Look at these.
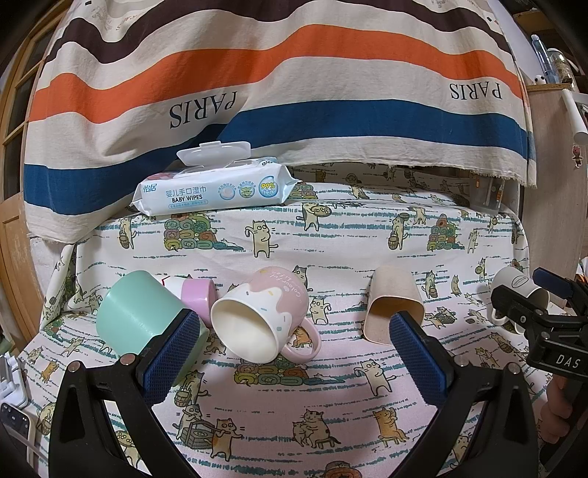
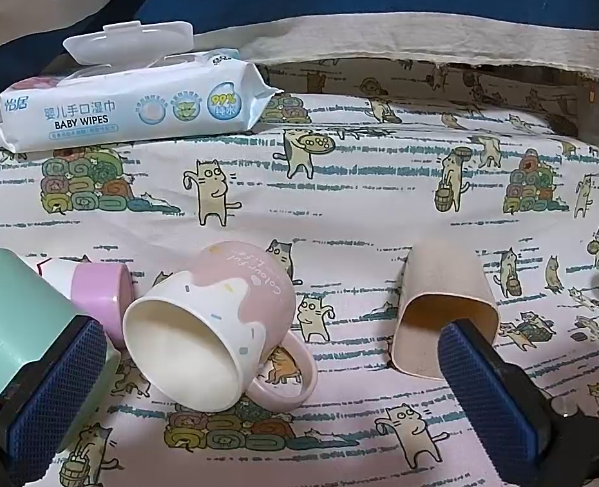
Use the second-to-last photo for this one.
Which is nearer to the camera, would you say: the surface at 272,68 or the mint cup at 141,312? Should be the mint cup at 141,312.
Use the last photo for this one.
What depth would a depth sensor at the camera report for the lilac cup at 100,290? Roughly 24.3 cm.
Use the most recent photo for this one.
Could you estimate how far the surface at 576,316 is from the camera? About 31.5 cm.
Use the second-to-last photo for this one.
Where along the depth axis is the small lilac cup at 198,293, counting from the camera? 25.0 cm or so.
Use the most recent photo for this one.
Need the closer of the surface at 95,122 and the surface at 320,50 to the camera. The surface at 95,122 is in front.
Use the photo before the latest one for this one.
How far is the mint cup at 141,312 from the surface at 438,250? ~42.3 cm
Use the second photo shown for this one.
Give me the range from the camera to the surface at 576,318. It's 31.3 cm away.
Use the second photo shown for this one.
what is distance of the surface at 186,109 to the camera That's 24.8 cm.
